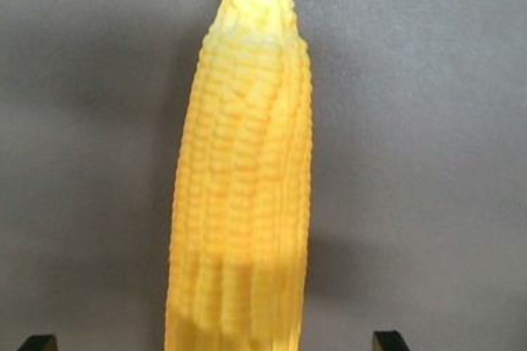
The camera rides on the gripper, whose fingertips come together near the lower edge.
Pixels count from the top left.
Exercise: find the lateral displacement from the fingertips to the corn located at <241, 203>. Use cm.
Right by 0.8 cm.

